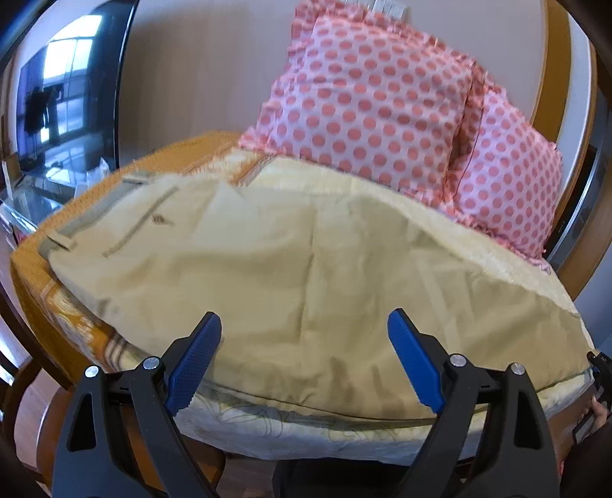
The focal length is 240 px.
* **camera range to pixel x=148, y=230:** 17.6 centimetres
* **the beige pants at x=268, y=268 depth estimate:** 18.0 centimetres
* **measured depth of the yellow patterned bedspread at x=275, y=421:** 10.9 centimetres
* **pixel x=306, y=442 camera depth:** 10.8 centimetres
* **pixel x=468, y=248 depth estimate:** 35.7 centimetres
